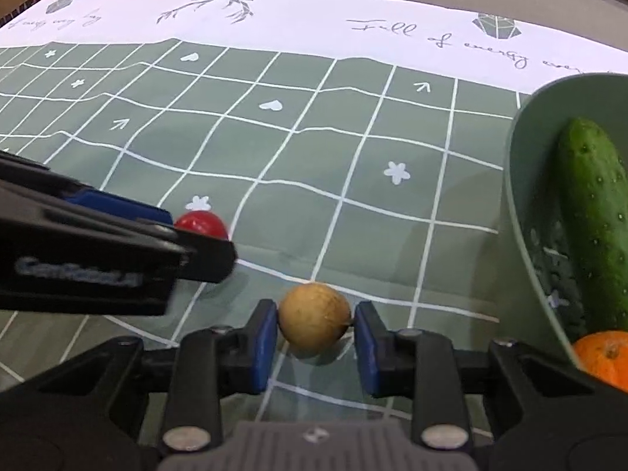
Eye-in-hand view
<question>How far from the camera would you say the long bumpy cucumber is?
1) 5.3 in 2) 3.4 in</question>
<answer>1</answer>
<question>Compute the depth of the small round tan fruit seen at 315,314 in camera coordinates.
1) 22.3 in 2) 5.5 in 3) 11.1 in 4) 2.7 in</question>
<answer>2</answer>
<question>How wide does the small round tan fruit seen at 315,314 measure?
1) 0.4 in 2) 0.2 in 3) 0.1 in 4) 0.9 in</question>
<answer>4</answer>
